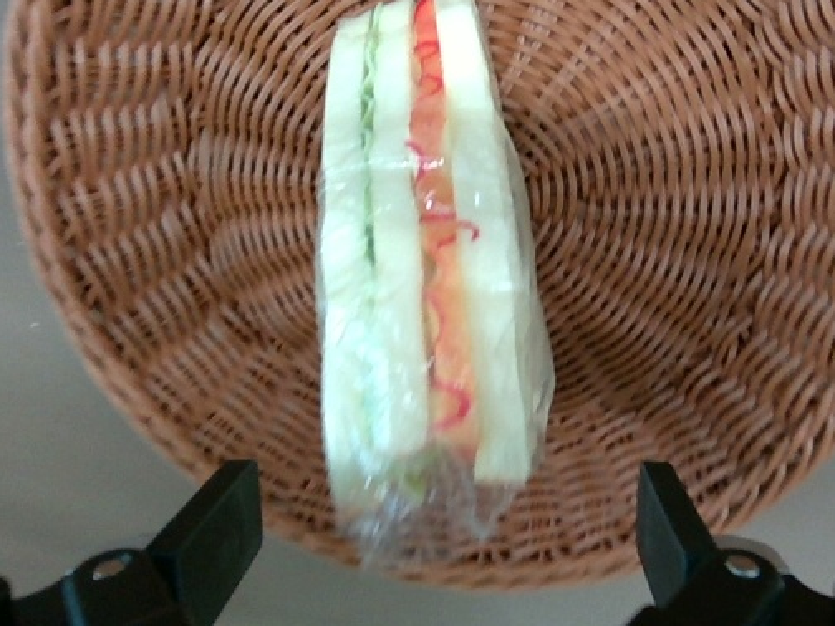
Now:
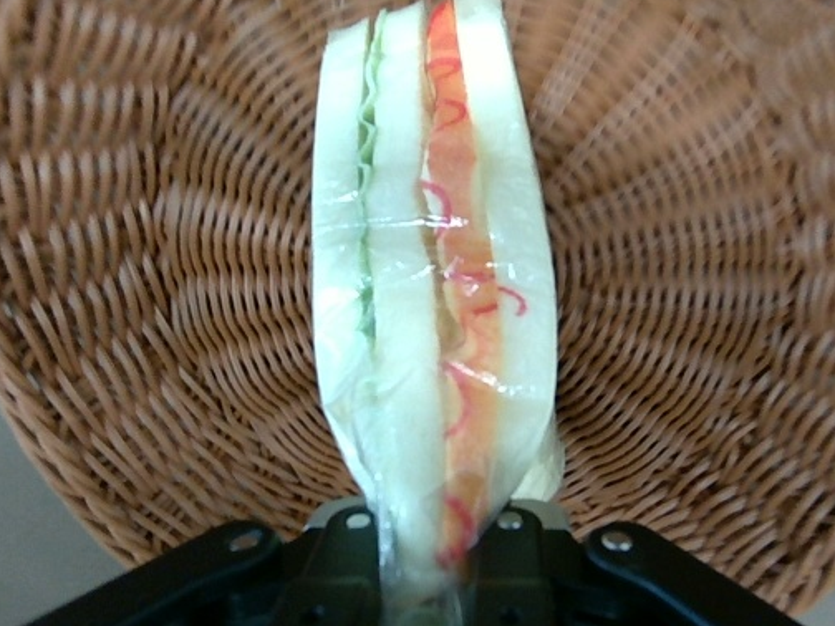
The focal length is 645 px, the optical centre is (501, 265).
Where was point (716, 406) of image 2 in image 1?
[714, 306]
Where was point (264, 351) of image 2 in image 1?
[295, 282]
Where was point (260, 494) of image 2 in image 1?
[303, 415]
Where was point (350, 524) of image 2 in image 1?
on the gripper
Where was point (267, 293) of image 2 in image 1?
[294, 228]
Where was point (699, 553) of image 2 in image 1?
[705, 441]
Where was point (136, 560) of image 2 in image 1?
[199, 471]
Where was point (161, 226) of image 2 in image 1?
[195, 174]
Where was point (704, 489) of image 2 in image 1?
[708, 383]
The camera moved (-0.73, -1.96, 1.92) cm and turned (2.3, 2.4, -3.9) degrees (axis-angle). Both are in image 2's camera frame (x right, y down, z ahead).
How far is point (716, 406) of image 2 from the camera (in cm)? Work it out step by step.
Same point in image 1: (714, 306)
Lens distortion: small
Corrected for the turn = (714, 306) rotated by (-2.3, -2.4, 3.9) degrees = (681, 345)
Disparity in y = 345 - 406 = -61 px
Pixels from centre = 345 - 265 = 80 px
Depth = (focal length * move down - pixels from centre * move ahead) / disparity = (645 * (-1.96) - 80 * 1.92) / (-61) = (-1264.2 - 153.6) / (-61) = -1417.8 / (-61) = 23.2 cm
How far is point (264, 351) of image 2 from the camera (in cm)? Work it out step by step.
Same point in image 1: (295, 282)
Lens distortion: small
Corrected for the turn = (295, 282) rotated by (-2.3, -2.4, 3.9) degrees = (263, 293)
Disparity in y = 293 - 351 = -58 px
Pixels from centre = 293 - 265 = 28 px
Depth = (focal length * move down - pixels from centre * move ahead) / disparity = (645 * (-1.96) - 28 * 1.92) / (-58) = (-1264.2 - 53.76) / (-58) = -1317.96 / (-58) = 22.7 cm
